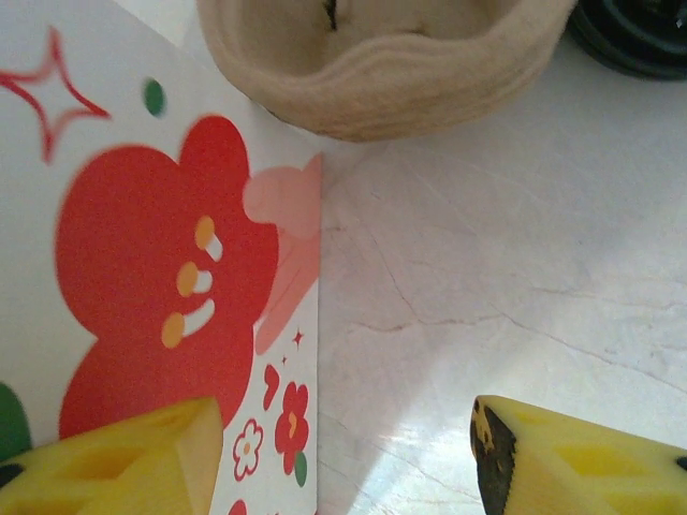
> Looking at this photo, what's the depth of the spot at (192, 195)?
Maybe 0.112 m.
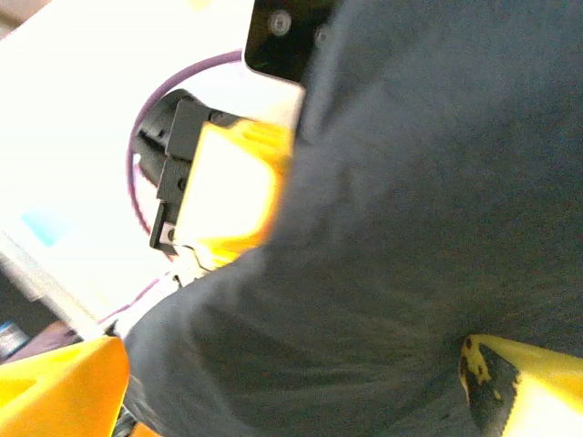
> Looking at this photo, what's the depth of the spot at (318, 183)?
Maybe 0.071 m.
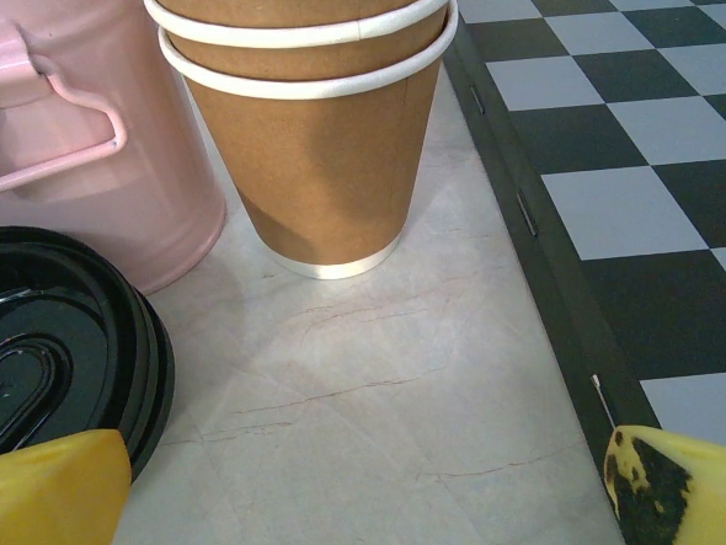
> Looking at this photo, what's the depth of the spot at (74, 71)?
Maybe 0.128 m.
